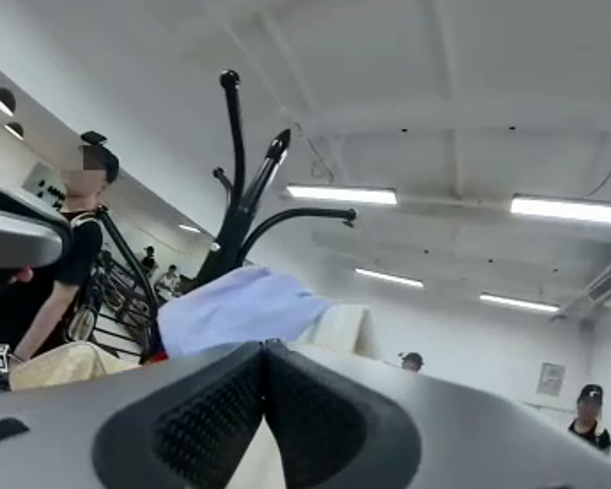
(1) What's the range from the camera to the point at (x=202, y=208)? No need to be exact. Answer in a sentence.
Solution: The point at (x=202, y=208) sits 3.5 m from the camera.
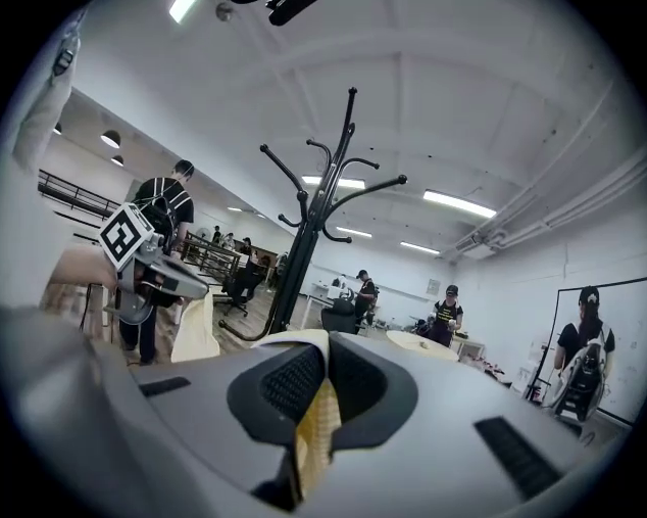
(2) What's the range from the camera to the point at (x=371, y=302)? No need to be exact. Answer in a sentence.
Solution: The point at (x=371, y=302) sits 3.0 m from the camera.
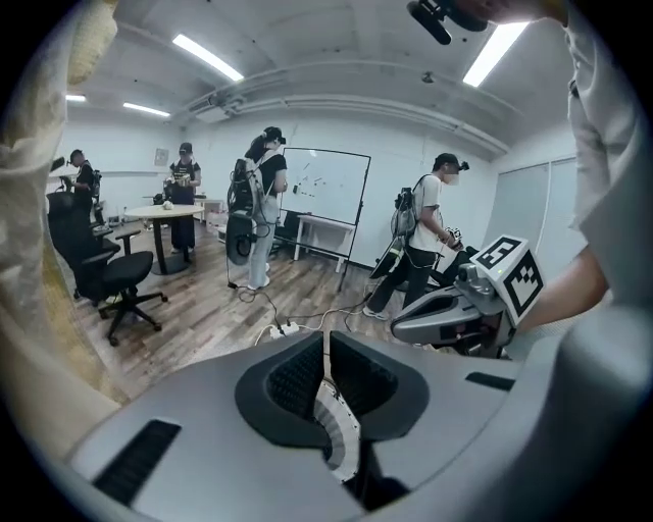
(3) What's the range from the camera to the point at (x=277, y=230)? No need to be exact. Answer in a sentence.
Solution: The point at (x=277, y=230) sits 2.6 m from the camera.
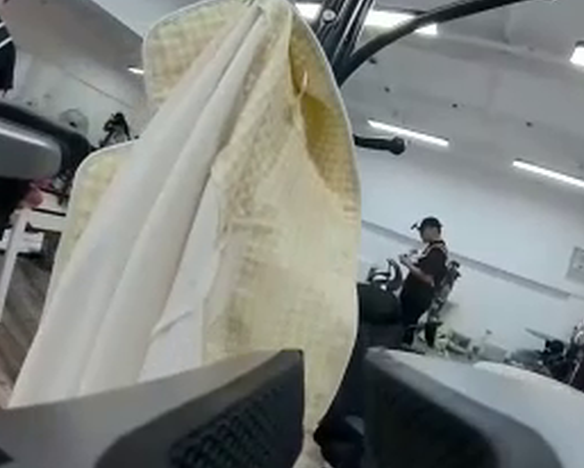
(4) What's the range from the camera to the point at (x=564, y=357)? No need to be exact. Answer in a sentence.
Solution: The point at (x=564, y=357) sits 3.2 m from the camera.
